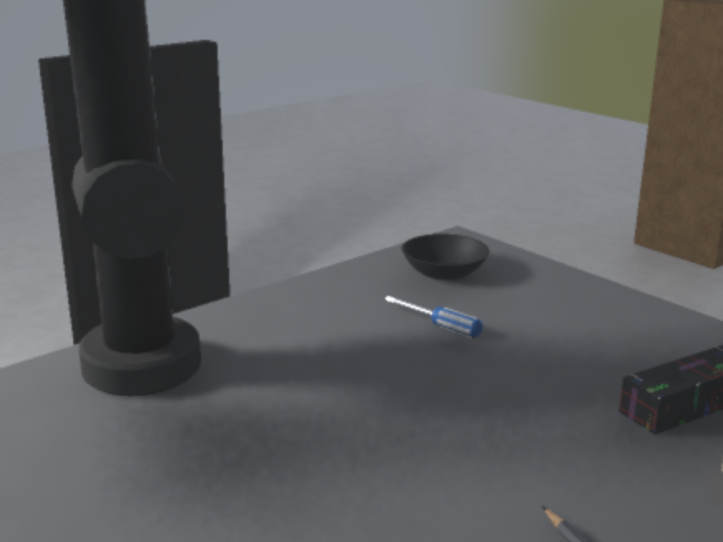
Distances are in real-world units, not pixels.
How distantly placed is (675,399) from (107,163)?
1.810 ft

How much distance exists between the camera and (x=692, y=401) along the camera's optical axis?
835 mm

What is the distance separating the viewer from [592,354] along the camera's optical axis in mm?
965

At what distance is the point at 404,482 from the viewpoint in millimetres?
755

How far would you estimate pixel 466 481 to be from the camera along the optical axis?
2.487 feet

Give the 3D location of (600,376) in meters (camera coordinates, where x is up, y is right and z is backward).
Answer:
(-0.106, 0.241, -0.923)

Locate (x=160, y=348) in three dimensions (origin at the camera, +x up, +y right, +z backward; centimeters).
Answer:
(-7.6, -19.9, -89.6)

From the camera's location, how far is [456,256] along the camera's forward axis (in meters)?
1.195

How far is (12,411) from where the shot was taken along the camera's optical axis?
2.794 ft

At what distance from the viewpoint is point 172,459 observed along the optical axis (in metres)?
0.782

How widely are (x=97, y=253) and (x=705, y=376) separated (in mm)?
579

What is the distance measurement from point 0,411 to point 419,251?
56.0cm

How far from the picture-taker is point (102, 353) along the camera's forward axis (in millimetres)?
886

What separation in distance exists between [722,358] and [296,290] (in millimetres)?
490
